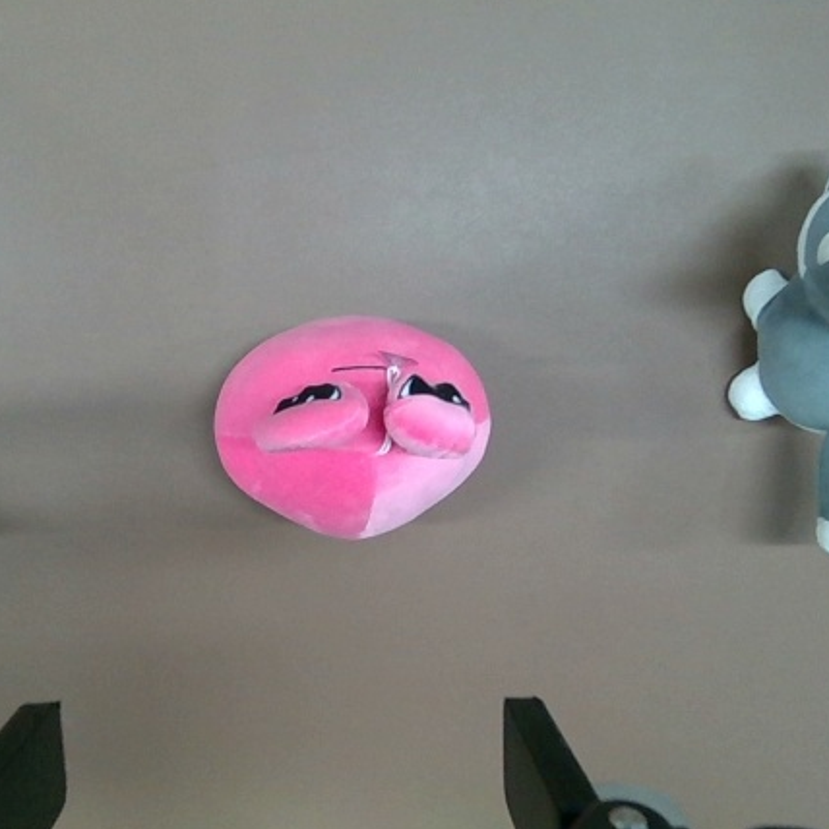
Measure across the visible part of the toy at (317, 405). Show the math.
Actual size ≈ 17.5 cm
Endpoints: (237, 365), (464, 479)
Size in pixels = sqrt((464 - 237)^2 + (479 - 365)^2) = 254 px
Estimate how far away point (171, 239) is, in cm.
57.3
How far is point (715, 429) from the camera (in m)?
0.583
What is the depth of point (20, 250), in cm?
57.9
